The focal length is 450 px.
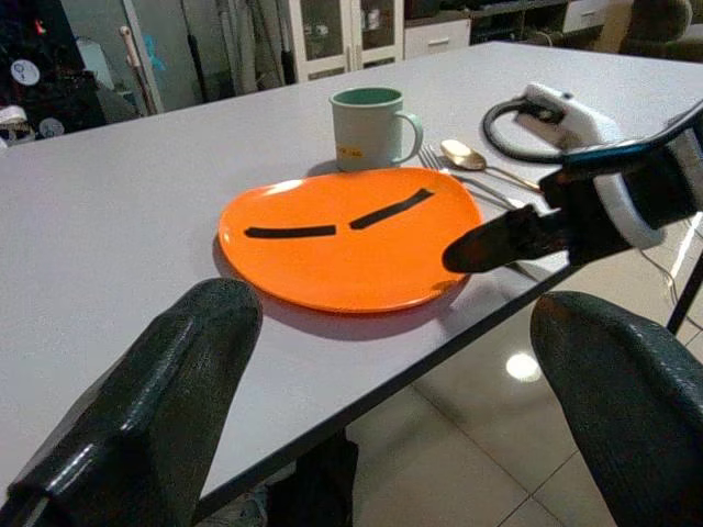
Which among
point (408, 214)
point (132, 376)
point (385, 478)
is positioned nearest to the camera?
point (132, 376)

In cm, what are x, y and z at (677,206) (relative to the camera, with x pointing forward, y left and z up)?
(21.8, -15.8, 2.8)

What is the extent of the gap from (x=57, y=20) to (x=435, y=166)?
937 mm

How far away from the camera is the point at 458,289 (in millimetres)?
326

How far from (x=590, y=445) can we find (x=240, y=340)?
0.069 metres

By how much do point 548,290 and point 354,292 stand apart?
15.4cm

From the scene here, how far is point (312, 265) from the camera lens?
0.350 m

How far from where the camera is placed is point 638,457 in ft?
0.227

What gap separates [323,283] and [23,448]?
19.6 centimetres

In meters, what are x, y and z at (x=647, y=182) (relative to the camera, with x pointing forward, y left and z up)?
(0.221, -0.146, 0.041)

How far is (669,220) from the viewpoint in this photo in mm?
224

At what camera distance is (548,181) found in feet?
0.847

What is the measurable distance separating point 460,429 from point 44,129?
1044 mm

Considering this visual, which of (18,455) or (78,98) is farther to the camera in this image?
(78,98)

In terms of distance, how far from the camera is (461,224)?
38.4 cm

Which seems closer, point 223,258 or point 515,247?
point 515,247

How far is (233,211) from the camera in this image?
0.407 meters

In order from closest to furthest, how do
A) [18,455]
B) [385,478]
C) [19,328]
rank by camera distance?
[18,455]
[19,328]
[385,478]

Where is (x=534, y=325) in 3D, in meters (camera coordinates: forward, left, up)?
(0.105, -0.042, -0.014)

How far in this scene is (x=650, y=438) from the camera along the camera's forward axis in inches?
2.63

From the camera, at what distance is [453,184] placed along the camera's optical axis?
42.4 centimetres

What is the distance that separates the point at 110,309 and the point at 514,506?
31.76 inches

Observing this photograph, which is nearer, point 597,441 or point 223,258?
point 597,441
